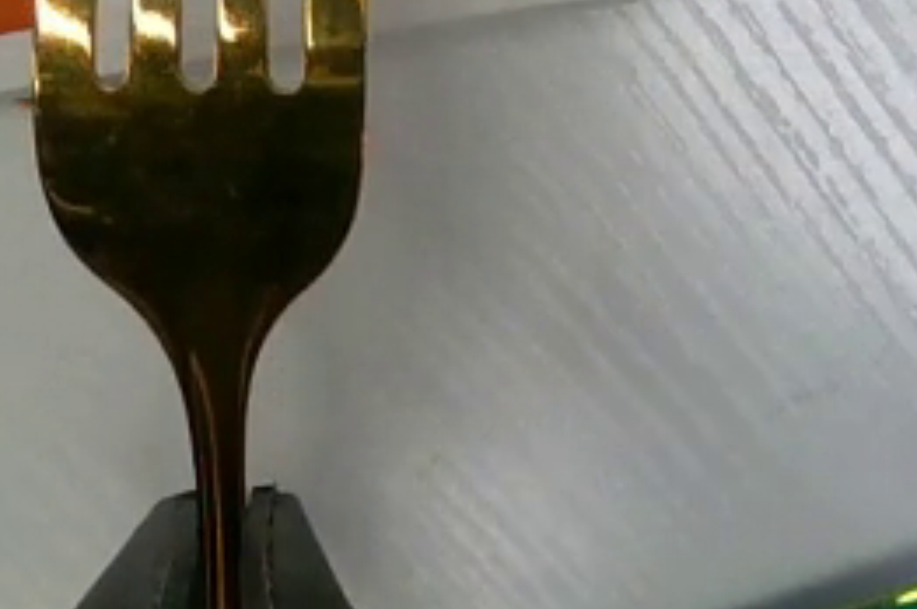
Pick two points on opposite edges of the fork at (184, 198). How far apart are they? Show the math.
Physical size ≈ 2.5 cm
Edges: (47, 194), (354, 203)
Apparent size = √((354 - 47)² + (203 - 194)²) = 307 px
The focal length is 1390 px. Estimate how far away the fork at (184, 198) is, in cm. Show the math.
Distance from the camera = focal length · physical size / apparent size = 1390 · 2.5 / 307 = 11.3 cm
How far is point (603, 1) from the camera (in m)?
0.145
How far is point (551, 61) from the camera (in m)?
0.148
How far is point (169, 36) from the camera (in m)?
0.113
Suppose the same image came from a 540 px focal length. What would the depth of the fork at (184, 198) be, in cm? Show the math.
Distance from the camera = focal length · physical size / apparent size = 540 · 2.5 / 307 = 4.4 cm
